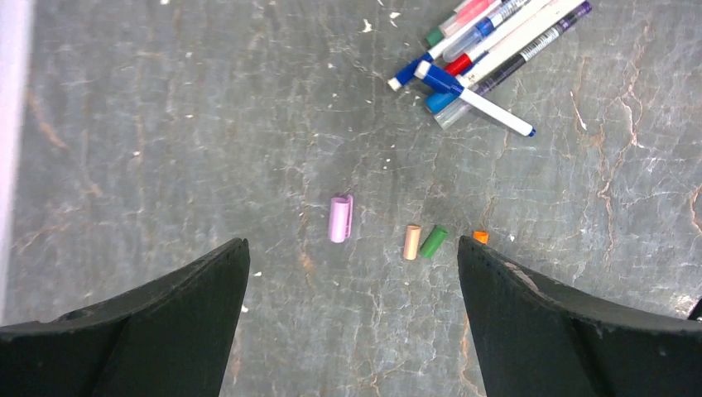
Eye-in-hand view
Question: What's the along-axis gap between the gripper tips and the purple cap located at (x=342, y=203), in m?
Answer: 0.126 m from the fingertips.

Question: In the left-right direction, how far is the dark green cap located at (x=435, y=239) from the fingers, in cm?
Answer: Something like 7.4 cm right.

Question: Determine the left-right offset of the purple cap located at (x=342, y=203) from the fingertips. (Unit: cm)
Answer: From here, 1.0 cm left.

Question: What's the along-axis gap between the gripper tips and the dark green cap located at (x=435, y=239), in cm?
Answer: Around 9.9 cm to go.

